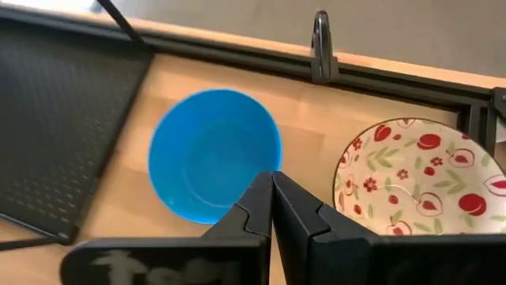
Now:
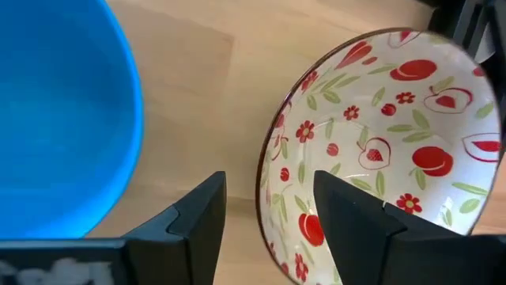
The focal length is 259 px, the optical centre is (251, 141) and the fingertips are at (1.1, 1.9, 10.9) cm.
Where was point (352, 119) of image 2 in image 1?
[404, 178]
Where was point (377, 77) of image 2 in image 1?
[411, 149]
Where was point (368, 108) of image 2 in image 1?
[414, 171]
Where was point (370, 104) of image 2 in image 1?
[414, 168]
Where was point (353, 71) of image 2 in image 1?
[391, 145]
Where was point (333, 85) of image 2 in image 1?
[382, 155]
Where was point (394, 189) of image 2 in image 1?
[451, 230]
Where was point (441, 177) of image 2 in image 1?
[482, 215]
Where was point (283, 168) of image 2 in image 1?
[355, 205]
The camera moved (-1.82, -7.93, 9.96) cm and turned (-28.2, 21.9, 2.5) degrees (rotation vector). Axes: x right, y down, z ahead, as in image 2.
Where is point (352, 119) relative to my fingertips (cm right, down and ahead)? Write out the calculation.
Match in image 1: (404, 178)
Lens distortion: small
Corrected for the turn = (404, 178) rotated by (28.2, -21.9, -2.5) degrees = (292, 44)
Parallax in y = 44 - 119 = -75 px
Pixels from centre = 44 - 141 = -97 px
Depth = (focal length × move down - pixels from centre × move ahead) / parallax = (259 × (-7.93) - (-97) × 9.96) / (-75) = (-2053.87 - (-966.12)) / (-75) = -1087.75 / (-75) = 14.5 cm
Right of the camera = (x - centre x) × depth / focal length = (352 - 251) × 14.5 / 259 = 5.7 cm
Down from the camera = (y - centre y) × depth / focal length = (119 - 141) × 14.5 / 259 = -1.2 cm
From the fingertips = (right, down, depth) - fingertips = (5.7, -1.2, 14.5) - (1.1, 1.9, 10.9) = (4.6, -3.1, 3.6) cm
Between the fingers? no
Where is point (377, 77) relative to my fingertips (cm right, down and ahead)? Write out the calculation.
Match in image 1: (411, 149)
Lens distortion: small
Corrected for the turn = (411, 149) rotated by (28.2, -21.9, -2.5) degrees = (302, 15)
Parallax in x = 302 - 377 = -75 px
Pixels from centre = 302 - 251 = 51 px
Depth = (focal length × move right - pixels from centre × move ahead) / parallax = (259 × (-1.82) - 51 × 9.96) / (-75) = (-471.38 - 507.96) / (-75) = -979.34 / (-75) = 13.1 cm
Right of the camera = (x - centre x) × depth / focal length = (377 - 251) × 13.1 / 259 = 6.4 cm
Down from the camera = (y - centre y) × depth / focal length = (77 - 141) × 13.1 / 259 = -3.2 cm
From the fingertips = (right, down, depth) - fingertips = (6.4, -3.2, 13.1) - (1.1, 1.9, 10.9) = (5.3, -5.1, 2.2) cm
Between the fingers? no
